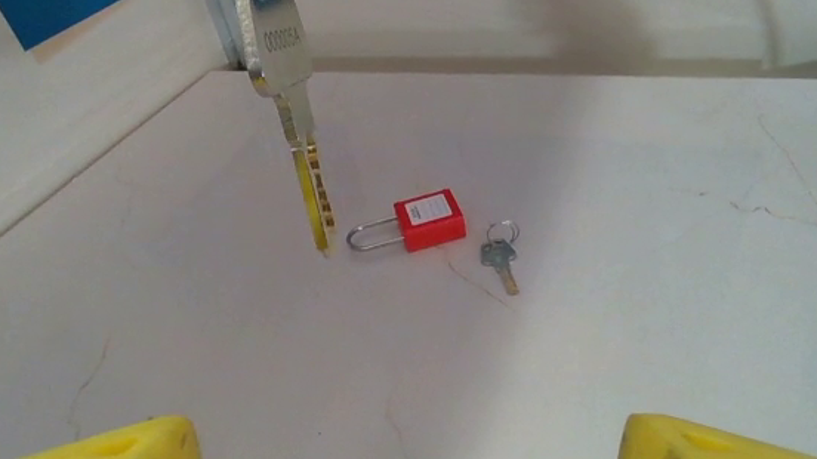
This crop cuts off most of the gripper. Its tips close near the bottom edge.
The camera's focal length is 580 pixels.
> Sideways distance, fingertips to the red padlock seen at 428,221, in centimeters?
Probably 1.7 cm right.
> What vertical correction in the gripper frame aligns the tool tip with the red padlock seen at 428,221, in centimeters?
Shift 10.4 cm down.
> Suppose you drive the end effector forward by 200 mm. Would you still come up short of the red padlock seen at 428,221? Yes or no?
yes
